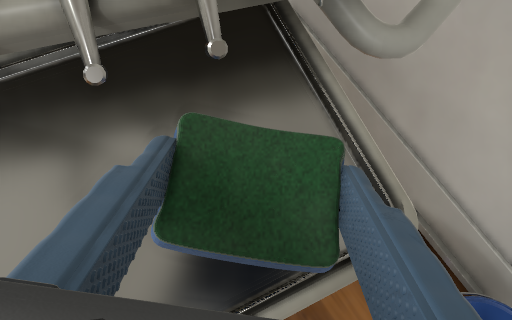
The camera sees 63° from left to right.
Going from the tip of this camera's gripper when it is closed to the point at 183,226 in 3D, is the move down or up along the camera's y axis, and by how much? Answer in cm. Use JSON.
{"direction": "down", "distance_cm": 2.3}

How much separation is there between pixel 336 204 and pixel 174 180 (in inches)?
3.00

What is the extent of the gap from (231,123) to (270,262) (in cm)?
7.1

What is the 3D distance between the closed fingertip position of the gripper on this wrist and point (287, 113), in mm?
136

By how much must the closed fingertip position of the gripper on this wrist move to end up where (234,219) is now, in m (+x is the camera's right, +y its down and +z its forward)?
(-0.010, 0.021, -0.016)

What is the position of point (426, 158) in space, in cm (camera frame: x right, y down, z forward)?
(38.6, -0.3, 93.8)

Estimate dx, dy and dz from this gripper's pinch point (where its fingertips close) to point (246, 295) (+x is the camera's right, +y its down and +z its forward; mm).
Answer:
(-7, 86, 74)

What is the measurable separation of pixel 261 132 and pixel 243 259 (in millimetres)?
63

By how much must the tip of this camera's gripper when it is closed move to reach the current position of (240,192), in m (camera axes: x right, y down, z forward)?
(-0.007, 0.009, -0.011)

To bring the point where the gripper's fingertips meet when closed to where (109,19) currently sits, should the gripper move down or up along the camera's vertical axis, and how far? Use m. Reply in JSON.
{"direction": "up", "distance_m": 0.086}

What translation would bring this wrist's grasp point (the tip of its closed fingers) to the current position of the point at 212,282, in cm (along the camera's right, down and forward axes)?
(-3.0, 7.7, 7.5)

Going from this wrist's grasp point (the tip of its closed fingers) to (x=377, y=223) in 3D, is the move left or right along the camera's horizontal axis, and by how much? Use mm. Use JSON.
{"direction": "right", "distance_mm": 44}

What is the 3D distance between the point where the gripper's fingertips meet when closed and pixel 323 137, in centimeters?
3.8

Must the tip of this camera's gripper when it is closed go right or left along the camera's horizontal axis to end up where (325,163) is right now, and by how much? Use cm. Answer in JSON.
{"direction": "right", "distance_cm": 3.4}

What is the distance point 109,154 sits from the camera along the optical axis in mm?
308

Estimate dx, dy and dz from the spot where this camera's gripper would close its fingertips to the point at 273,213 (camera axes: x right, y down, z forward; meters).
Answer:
(0.008, 0.019, -0.013)

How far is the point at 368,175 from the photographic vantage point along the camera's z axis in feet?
1.039

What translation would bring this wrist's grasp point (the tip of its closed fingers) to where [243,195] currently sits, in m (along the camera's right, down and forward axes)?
(-0.006, 0.010, -0.011)

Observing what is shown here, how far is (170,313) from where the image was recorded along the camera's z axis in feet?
0.242

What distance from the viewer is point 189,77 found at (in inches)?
13.27
